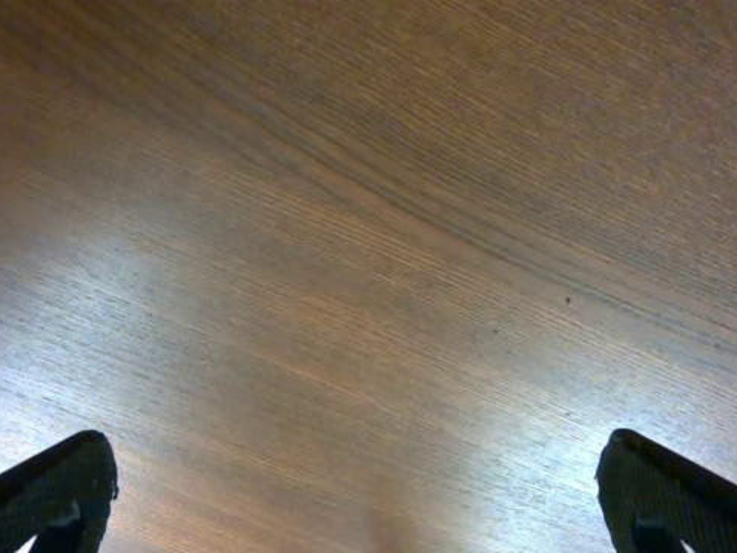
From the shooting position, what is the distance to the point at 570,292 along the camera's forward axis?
24.8 cm

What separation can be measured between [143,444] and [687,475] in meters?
0.312

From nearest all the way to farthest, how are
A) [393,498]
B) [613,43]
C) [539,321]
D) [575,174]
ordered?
[613,43]
[575,174]
[539,321]
[393,498]

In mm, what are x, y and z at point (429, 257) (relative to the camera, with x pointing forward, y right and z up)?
(247, 30, 9)

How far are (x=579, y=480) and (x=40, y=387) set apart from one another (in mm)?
328

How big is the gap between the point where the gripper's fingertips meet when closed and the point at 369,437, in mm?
206

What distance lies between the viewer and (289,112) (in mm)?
226

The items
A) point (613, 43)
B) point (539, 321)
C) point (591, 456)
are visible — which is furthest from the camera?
point (591, 456)

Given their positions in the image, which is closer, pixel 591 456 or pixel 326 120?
pixel 326 120

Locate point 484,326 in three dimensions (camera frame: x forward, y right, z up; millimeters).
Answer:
(259, 60, -26)

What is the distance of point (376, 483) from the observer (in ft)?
1.001

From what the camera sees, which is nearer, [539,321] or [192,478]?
[539,321]

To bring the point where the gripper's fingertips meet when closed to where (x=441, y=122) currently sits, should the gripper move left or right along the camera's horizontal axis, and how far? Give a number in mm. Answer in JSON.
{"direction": "right", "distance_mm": 34}

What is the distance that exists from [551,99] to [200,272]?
189 millimetres

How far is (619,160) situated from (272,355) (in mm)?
198

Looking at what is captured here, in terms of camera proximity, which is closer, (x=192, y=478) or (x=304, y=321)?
(x=304, y=321)

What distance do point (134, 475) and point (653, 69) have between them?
1.196 ft

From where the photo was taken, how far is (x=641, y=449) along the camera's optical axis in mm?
83

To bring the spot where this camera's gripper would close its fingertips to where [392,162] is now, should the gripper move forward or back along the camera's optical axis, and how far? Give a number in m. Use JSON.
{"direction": "forward", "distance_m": 0.135}

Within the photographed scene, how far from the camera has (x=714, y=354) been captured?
0.254 metres

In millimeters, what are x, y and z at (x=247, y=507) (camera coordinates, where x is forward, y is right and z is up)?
(323, -79, -151)

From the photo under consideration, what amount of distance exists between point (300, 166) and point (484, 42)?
0.318ft

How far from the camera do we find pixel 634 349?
0.256 m

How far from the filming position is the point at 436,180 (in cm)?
23.2

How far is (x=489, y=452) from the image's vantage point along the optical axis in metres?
0.289

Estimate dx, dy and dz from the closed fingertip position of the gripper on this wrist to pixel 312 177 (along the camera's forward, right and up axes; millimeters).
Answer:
(141, -25, 81)

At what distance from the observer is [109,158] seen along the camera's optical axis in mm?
241
